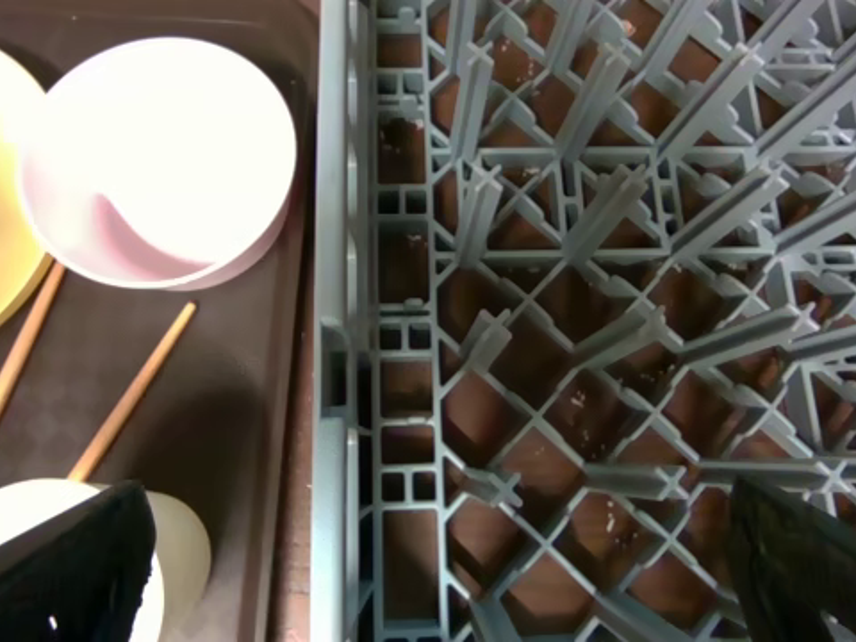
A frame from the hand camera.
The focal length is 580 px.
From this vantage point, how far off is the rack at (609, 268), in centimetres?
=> 28.8 centimetres, roughly.
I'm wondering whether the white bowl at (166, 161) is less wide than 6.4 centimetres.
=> Nope
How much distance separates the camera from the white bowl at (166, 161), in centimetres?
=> That's 29.2 centimetres.
